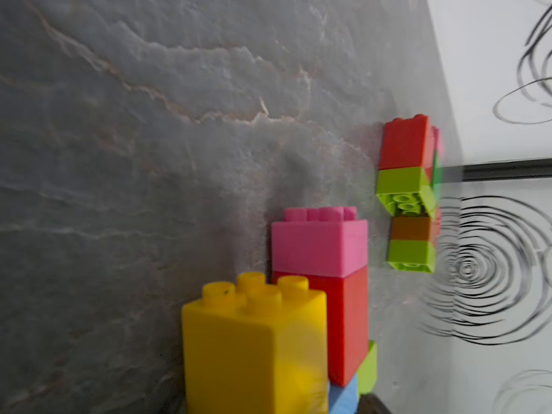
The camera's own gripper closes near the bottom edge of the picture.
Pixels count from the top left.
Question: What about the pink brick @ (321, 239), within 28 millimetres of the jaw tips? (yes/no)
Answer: No

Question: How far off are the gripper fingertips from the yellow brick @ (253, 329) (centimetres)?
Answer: 3.5 centimetres

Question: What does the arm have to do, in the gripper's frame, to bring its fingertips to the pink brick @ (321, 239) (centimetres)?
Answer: Right: 1.8 centimetres / up: 3.4 centimetres / forward: 3.8 centimetres

